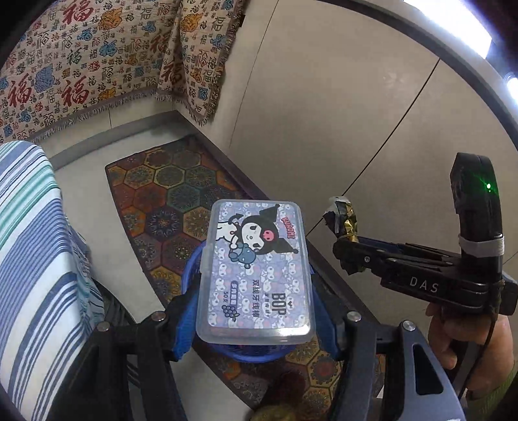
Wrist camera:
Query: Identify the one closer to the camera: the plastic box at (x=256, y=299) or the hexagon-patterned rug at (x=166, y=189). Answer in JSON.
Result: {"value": "plastic box"}
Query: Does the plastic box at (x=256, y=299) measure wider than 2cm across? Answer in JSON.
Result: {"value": true}
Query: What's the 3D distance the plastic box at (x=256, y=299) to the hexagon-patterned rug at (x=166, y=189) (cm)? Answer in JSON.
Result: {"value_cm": 72.2}
